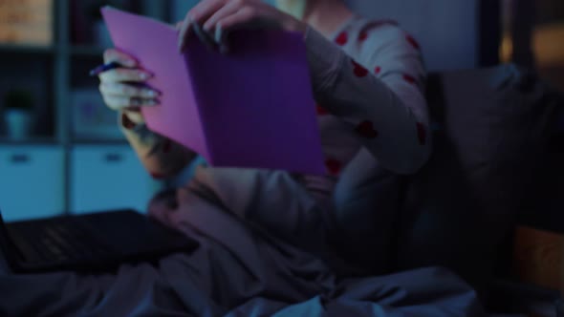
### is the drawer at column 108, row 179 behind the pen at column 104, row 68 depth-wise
Yes

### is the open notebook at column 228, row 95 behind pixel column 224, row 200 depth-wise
No

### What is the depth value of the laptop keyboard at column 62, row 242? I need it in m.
1.193 metres

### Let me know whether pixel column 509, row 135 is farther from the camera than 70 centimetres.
Yes

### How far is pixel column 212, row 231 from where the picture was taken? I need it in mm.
1208 millimetres

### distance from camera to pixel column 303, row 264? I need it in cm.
118.6 centimetres

